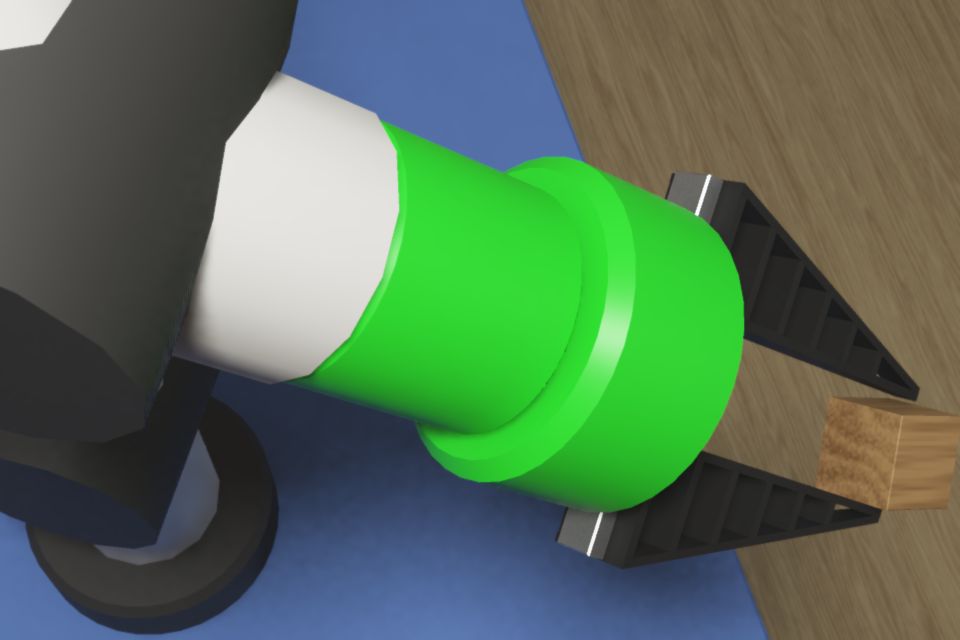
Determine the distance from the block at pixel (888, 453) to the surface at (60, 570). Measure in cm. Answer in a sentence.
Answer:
The surface at (60, 570) lies at a distance from the block at pixel (888, 453) of about 40.2 cm.
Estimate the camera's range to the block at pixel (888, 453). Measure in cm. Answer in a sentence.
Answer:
The block at pixel (888, 453) has a depth from the camera of 49.5 cm.
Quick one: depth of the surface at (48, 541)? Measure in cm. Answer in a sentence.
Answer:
In this image, the depth of the surface at (48, 541) is roughly 75.3 cm.
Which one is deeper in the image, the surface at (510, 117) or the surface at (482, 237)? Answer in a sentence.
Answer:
Between the surface at (482, 237) and the surface at (510, 117), the one lying at greater depth is the surface at (510, 117).
